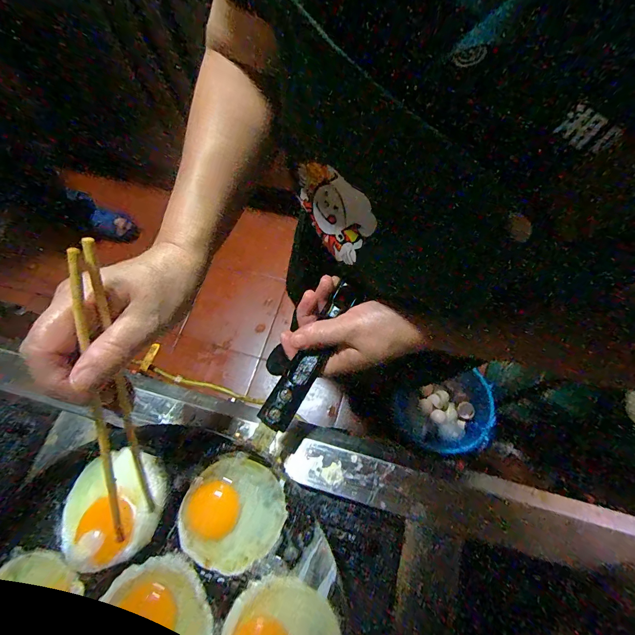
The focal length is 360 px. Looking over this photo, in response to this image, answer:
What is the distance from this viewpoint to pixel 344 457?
335mm

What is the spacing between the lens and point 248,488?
30.9 cm

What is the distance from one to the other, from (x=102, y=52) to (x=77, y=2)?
99 millimetres

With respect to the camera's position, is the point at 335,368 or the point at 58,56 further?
the point at 58,56

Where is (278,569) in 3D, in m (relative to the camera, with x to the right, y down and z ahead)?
(-0.031, 0.198, 0.282)

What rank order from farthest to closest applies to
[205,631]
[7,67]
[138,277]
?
[7,67]
[205,631]
[138,277]

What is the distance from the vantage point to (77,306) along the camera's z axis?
7.65 inches

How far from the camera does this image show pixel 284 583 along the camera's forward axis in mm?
278

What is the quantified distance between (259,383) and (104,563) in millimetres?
918

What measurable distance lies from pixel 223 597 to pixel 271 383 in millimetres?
922

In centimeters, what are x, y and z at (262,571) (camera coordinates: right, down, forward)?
(-4.3, 20.0, 28.3)

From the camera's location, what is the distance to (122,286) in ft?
0.70

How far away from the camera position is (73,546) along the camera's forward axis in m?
0.28

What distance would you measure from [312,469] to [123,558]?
16.5cm

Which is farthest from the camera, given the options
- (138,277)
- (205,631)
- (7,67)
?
(7,67)

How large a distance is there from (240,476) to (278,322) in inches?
39.26

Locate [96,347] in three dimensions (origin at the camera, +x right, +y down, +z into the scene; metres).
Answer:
(-0.126, 0.017, 0.204)

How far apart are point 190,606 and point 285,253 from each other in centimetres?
116.4

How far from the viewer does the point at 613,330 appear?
281mm

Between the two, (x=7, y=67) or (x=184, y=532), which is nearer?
(x=184, y=532)

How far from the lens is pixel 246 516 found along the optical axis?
0.991ft

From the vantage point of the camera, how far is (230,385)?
1.18 m

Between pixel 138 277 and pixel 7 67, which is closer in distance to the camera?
pixel 138 277
